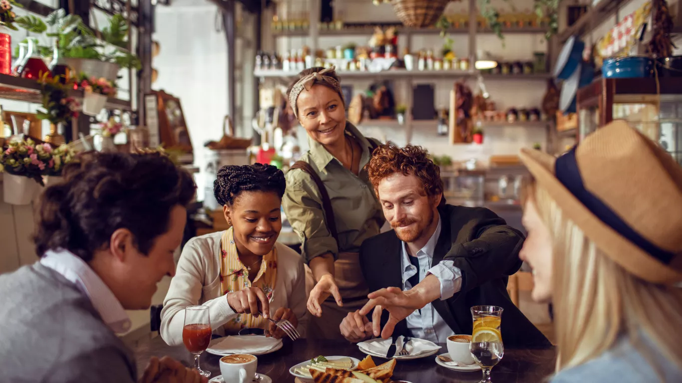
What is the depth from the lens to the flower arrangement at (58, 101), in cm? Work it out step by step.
Opposite edges: (56, 76), (56, 125)
Real span across the line of sight ≈ 28.4 cm
Apparent span = 125 − 76 = 49 px
Focal length ≈ 580 px
Depth = focal length × real span / apparent span = 580 × 28.4 / 49 = 336.2 cm
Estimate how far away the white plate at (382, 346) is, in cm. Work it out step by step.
Opposite edges: (358, 347), (441, 347)
Real span across the line of sight ≈ 25.6 cm
Apparent span = 441 − 358 = 83 px
Depth = focal length × real span / apparent span = 580 × 25.6 / 83 = 178.9 cm
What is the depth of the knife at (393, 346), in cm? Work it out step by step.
Opposite edges: (395, 335), (390, 358)
Real span across the line of sight ≈ 7.2 cm
Apparent span = √((395 − 390)² + (358 − 335)²) = 24 px
Depth = focal length × real span / apparent span = 580 × 7.2 / 24 = 174.0 cm
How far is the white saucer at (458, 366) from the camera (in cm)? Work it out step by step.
Opposite edges: (436, 355), (479, 370)
Real span across the line of sight ≈ 13.1 cm
Apparent span = √((479 − 436)² + (370 − 355)²) = 46 px
Depth = focal length × real span / apparent span = 580 × 13.1 / 46 = 165.2 cm
